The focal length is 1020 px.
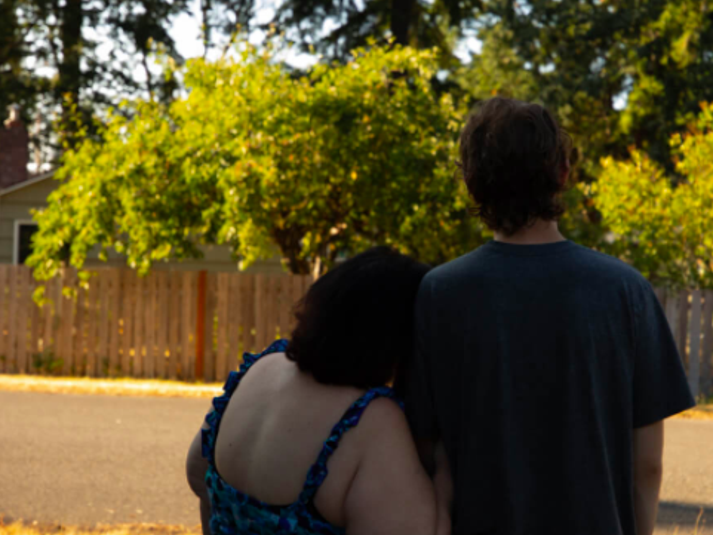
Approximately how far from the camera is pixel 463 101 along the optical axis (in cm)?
1386

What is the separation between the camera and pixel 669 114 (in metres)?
26.9

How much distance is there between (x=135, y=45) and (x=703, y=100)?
1548cm

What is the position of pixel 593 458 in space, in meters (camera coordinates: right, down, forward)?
(0.49, 0.40, 2.08)

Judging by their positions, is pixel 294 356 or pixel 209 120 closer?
pixel 294 356

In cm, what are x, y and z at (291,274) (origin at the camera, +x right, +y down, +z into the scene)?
(-90, 10, 1437)

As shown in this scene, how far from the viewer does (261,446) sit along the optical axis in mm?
2281

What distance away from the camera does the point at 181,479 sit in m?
7.73

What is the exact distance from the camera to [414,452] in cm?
221

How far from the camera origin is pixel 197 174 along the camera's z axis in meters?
13.3

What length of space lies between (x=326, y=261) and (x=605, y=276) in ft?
41.3

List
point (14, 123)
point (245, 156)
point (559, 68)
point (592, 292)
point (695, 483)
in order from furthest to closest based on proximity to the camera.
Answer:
point (559, 68)
point (14, 123)
point (245, 156)
point (695, 483)
point (592, 292)

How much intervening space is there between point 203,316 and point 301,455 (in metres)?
12.5

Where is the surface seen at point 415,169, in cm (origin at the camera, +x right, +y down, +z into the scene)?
(77, -127, 1316)

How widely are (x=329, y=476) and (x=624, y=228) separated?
42.4 ft

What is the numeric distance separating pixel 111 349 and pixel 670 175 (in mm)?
17602

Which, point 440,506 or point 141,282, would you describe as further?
point 141,282

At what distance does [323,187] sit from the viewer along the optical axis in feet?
43.1

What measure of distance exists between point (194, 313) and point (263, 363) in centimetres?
1235

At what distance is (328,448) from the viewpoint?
220 cm

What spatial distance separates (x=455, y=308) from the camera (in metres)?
2.15

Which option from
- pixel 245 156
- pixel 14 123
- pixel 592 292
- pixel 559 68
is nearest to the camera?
pixel 592 292
